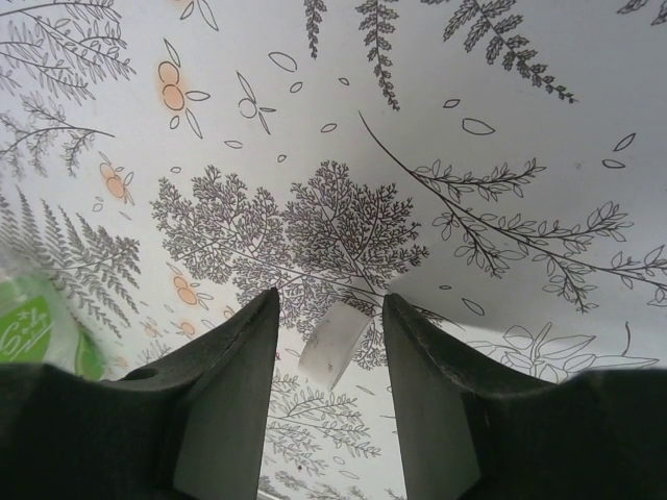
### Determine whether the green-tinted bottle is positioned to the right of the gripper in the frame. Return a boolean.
false

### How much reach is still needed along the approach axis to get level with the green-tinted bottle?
3.1cm

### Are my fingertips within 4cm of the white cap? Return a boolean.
true

